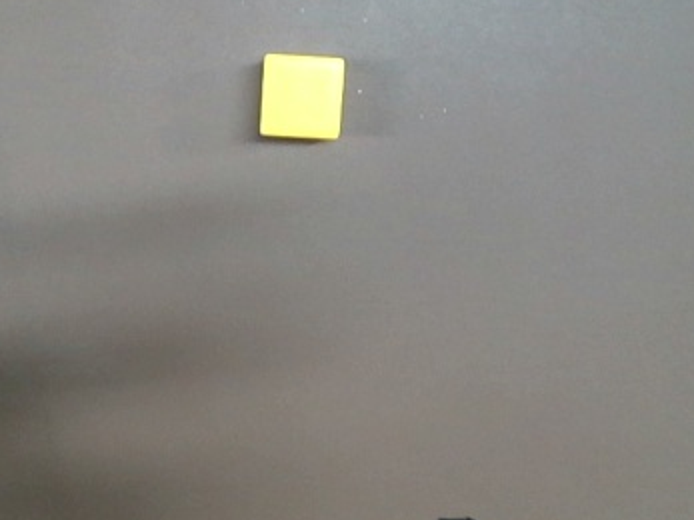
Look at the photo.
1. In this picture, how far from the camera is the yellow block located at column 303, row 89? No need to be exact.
498 mm.
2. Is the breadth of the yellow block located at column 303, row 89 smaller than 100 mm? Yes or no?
Yes.
